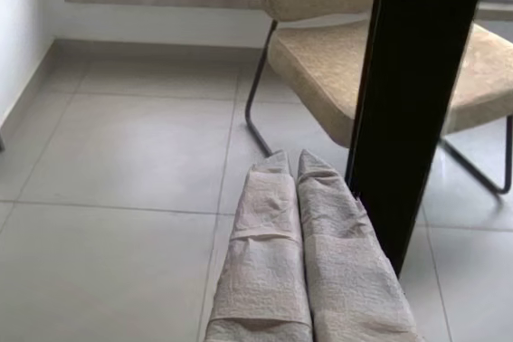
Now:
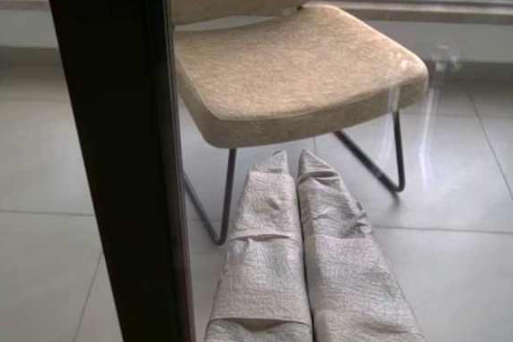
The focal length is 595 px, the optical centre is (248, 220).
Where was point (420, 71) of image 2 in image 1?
out of view
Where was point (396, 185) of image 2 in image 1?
[500, 187]
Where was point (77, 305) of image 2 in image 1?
[194, 303]
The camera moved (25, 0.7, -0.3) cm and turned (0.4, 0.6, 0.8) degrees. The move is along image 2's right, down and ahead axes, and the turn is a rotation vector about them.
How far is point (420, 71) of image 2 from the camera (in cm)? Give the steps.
Same point in image 1: out of view, so can't triangulate
Depth by eye: about 127.5 cm
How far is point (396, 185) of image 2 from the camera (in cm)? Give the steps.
Same point in image 1: (500, 187)
Lens distortion: small
Without the rotation = (500, 187) rotated by (-0.4, -0.6, -0.8) degrees = (492, 188)
Shift in x = 492 - 396 = 96 px
Pixels from centre = 492 - 248 = 244 px
Depth = (focal length * move right - pixels from centre * move ahead) / shift = (595 * 25 - 244 * (-0.3)) / 96 = (14875 - (-73.2)) / 96 = 14948.2 / 96 = 155.7 cm
